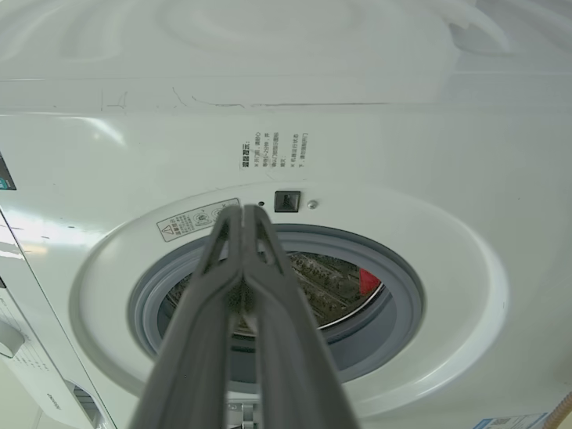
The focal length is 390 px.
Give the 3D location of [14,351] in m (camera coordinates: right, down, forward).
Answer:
(-0.323, 0.164, 0.428)

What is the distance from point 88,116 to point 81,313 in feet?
0.862

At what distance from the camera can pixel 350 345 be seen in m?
0.586

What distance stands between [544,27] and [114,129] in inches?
18.24

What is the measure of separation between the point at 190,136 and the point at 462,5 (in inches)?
17.27

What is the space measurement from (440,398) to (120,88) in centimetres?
58.9

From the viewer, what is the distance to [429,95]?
0.925ft

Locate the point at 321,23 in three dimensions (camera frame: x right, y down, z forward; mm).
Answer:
(38, -209, 419)

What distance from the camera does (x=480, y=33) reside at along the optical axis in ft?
1.354

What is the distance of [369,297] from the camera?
0.594 m

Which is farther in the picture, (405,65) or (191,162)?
(405,65)

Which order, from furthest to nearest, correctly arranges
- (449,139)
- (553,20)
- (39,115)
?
(553,20) > (449,139) > (39,115)

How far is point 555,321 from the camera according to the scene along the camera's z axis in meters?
0.472

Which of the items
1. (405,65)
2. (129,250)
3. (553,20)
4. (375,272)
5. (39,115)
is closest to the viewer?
(39,115)

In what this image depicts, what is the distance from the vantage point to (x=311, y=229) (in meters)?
0.370

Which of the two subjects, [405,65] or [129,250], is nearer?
[405,65]

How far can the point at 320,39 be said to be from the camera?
0.375 metres

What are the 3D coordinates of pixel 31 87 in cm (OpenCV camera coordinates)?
(-19.2, -9.6, 26.6)

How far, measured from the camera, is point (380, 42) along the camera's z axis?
0.375 m

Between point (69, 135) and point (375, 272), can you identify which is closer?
point (69, 135)

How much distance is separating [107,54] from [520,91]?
33.4cm

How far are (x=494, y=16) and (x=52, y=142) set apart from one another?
502 mm

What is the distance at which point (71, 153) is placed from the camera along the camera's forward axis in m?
0.266
